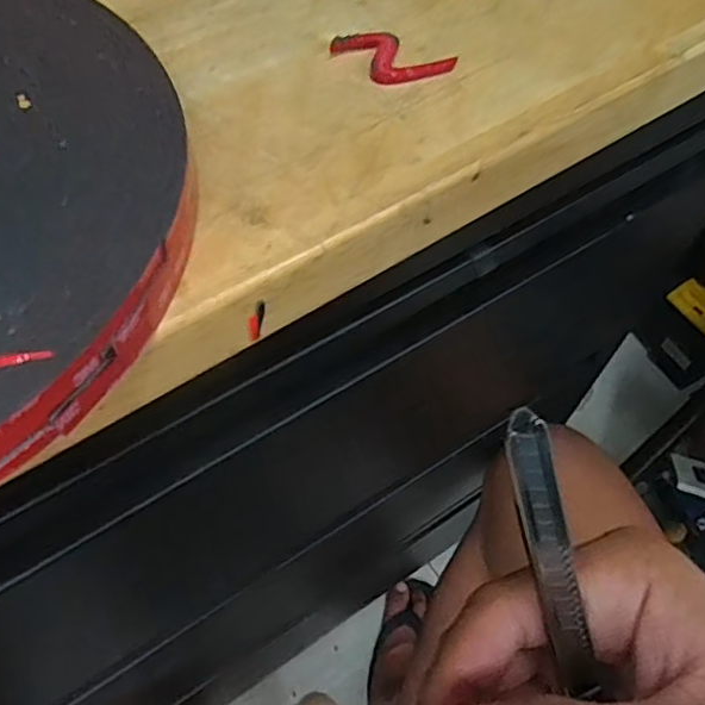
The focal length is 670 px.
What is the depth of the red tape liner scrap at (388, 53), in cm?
24.0
